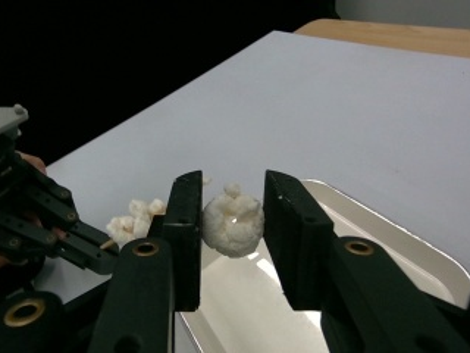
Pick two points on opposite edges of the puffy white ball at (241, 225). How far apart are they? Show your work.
Actual size ≈ 1.8 cm
Edges: (205, 207), (262, 236)
Size in the image = √((262 - 205)² + (236 - 207)²) = 64 px
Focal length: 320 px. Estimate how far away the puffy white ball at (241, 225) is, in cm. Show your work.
Distance = focal length × actual size / size in the image = 320 × 1.8 / 64 = 9.0 cm
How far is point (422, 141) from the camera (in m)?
0.27
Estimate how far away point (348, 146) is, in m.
0.30
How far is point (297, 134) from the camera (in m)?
0.34
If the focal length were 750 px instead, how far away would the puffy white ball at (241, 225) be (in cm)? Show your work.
Distance = focal length × actual size / size in the image = 750 × 1.8 / 64 = 21.1 cm
